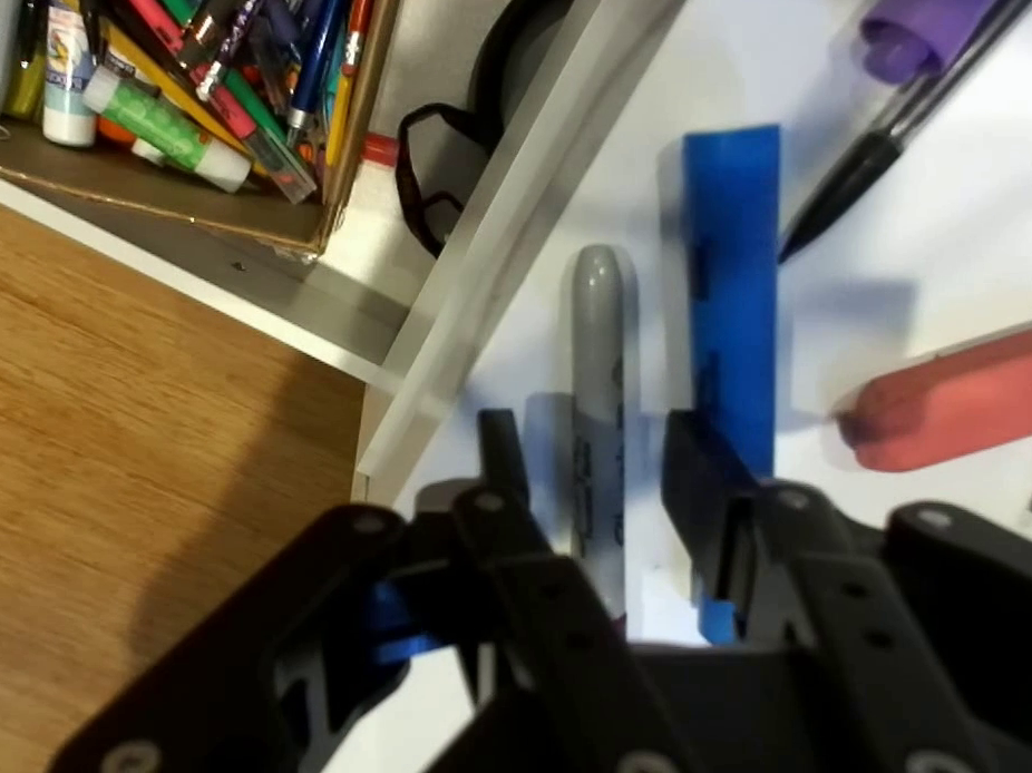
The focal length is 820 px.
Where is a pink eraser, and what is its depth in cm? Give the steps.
Location: (1001, 390)
Opposite edges: (952, 351), (981, 449)
Apparent size = √((981 - 952)² + (449 - 351)²) = 102 px
Actual size ≈ 2.3 cm
Distance from the camera = focal length · actual size / apparent size = 820 · 2.3 / 102 = 18.5 cm
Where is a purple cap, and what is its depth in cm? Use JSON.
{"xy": [916, 28], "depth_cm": 15.0}
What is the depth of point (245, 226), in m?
0.355
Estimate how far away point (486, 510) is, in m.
0.124
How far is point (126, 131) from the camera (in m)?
0.402
